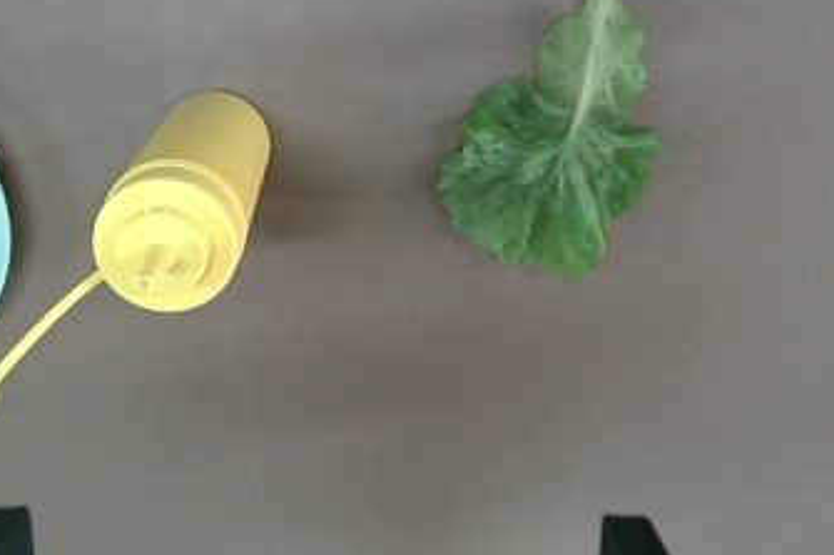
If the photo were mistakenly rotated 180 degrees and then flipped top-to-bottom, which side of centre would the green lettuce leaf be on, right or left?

left

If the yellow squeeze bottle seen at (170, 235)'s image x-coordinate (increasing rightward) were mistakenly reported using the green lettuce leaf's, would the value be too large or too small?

too large

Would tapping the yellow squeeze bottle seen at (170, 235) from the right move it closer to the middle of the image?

no

